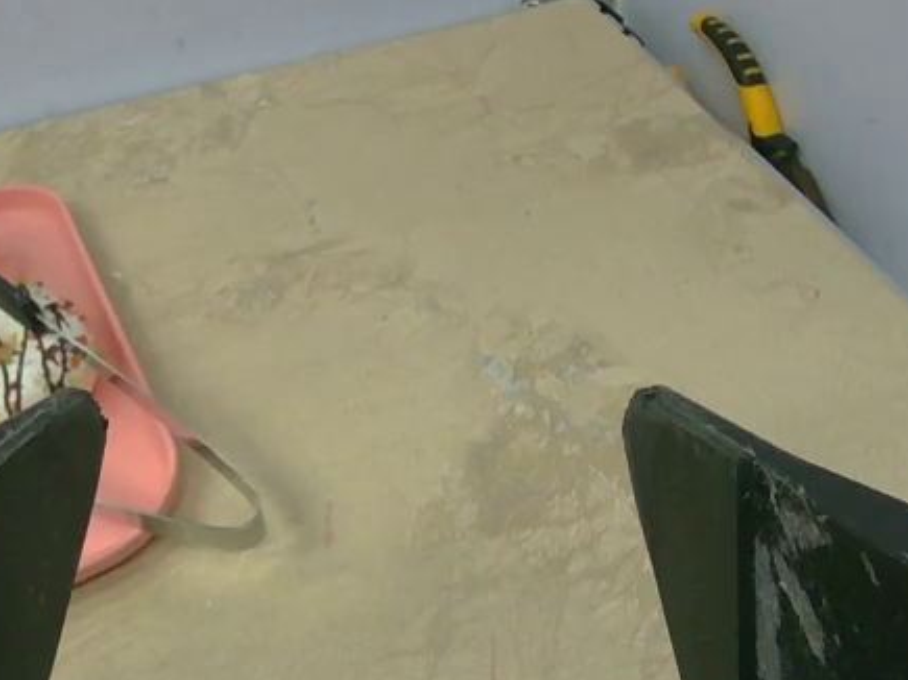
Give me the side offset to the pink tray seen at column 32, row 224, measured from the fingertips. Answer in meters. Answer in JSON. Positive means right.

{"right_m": -0.153}

